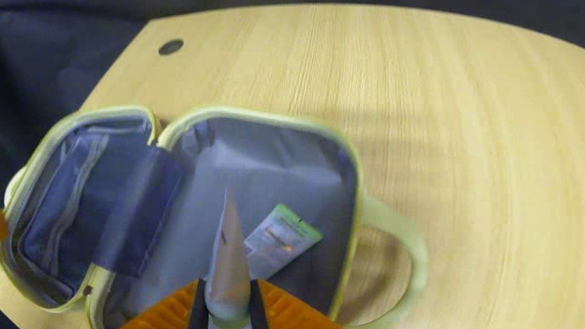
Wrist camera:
Judging by eye, the spot at column 42, row 60 is 19.1 inches from the camera.
The real-world distance between the spot at column 453, row 52 and the spot at column 113, row 141 is approximately 21.5 inches.
Depth comparison of the spot at column 113, row 141 and the spot at column 348, row 304: the farther is the spot at column 113, row 141.
